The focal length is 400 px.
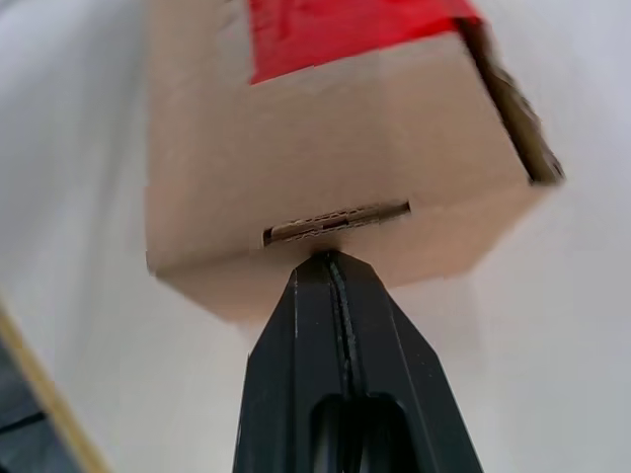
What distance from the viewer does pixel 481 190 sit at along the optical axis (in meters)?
0.08

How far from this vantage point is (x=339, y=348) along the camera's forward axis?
0.207 ft

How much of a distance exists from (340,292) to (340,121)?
0.135 ft

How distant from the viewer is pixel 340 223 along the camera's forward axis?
8.2 centimetres

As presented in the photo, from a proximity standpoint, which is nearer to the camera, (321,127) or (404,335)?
(404,335)

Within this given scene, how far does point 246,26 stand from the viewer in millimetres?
108

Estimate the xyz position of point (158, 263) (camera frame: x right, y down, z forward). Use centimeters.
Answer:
(-3.4, 0.6, 8.7)

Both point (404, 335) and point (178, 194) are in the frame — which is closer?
point (404, 335)

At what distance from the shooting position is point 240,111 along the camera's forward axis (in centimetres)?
9.7

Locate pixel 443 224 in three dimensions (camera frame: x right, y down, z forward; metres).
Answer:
(0.028, -0.003, 0.089)

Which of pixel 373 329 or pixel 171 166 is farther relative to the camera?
pixel 171 166

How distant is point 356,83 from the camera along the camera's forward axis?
0.09 meters

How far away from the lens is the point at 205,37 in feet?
0.36

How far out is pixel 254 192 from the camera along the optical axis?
0.09 metres

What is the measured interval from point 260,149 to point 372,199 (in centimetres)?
2.8

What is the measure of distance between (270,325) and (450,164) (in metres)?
0.05

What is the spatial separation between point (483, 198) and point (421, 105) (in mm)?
25

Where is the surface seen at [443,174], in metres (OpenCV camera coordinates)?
(0.026, -0.013, 0.083)

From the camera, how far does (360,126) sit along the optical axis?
0.09 m

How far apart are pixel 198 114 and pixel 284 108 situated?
0.02 m
